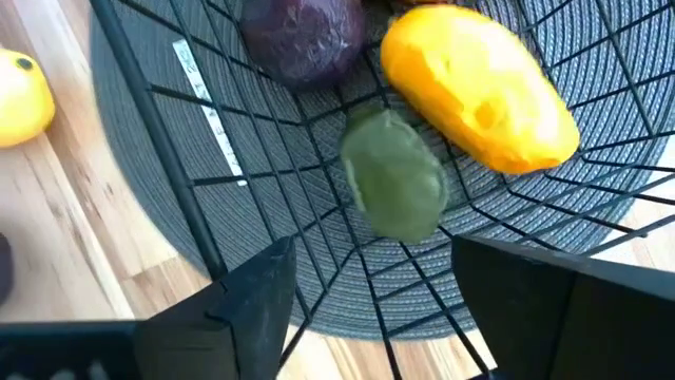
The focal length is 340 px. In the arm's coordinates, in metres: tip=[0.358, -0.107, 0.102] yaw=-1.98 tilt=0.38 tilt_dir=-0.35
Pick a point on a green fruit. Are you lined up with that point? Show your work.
Green fruit: pixel (396, 181)
Spot straight below the gripper: (367, 228)
Gap right in the picture ≈ 0.013 m
Gap up in the picture ≈ 0.024 m
Picture right, in the arm's axes = (cos(yaw), sin(yaw)) = (cos(-1.98), sin(-1.98)) = (-0.398, -0.917)
Picture up, in the arm's axes = (-sin(yaw), cos(yaw)) = (0.917, -0.398)
Move = gap right × picture right + gap up × picture up = 0.013 × (-0.398, -0.917) + 0.024 × (0.917, -0.398) = (0.017, -0.021) m
Target = tip + move = (0.358, -0.107) + (0.017, -0.021) = (0.375, -0.128) m
Length of the move = √(0.017² + (-0.021)²) = 0.027 m
Lined up (within 0.02 m)? 0.027 ≥ 0.02, so no
